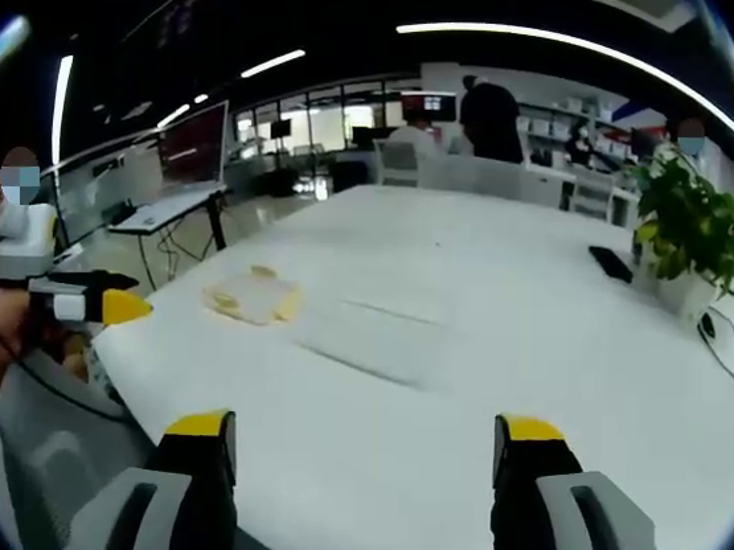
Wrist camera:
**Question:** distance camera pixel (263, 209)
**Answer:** Somewhere near 411.2 centimeters.

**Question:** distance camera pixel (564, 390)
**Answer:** Somewhere near 23.8 centimeters.

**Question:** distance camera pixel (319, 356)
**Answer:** Somewhere near 31.8 centimeters.

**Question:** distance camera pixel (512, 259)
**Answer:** Somewhere near 52.4 centimeters.

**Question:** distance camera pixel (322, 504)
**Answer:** Somewhere near 16.3 centimeters.

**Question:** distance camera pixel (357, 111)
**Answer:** Somewhere near 500.8 centimeters.

